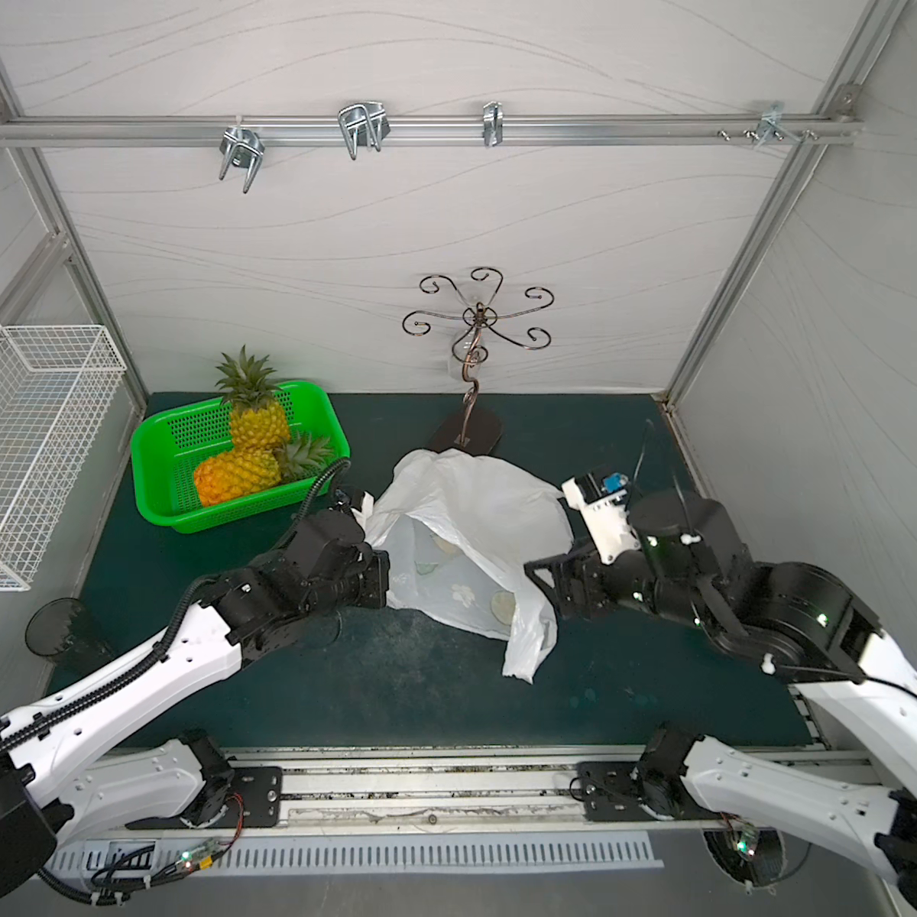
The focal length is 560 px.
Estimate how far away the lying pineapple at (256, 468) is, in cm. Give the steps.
Actual size: about 22.3 cm
Opposite edges: (193, 484), (319, 453)
Size in the image = sqrt((319 - 193)^2 + (484 - 453)^2) = 130 px
Distance = focal length * actual size / size in the image = 560 * 22.3 / 130 = 96.1 cm
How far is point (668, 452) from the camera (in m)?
1.163
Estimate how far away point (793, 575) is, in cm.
43.3
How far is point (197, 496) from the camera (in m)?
0.967
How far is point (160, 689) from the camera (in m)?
0.464
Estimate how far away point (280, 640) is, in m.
0.544
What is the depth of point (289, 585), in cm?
57.0
